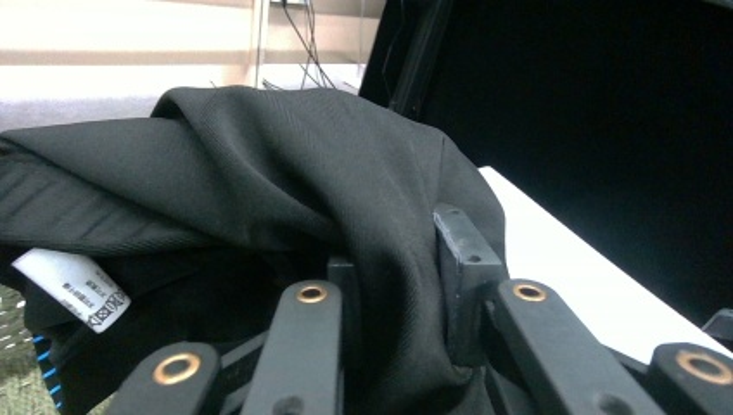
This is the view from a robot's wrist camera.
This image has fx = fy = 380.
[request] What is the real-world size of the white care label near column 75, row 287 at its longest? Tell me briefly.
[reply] Maybe 1.1 inches.
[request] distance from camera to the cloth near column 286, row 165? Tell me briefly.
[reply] The depth is 3.6 inches.
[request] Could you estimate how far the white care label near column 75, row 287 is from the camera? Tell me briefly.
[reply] Somewhere near 3.8 inches.
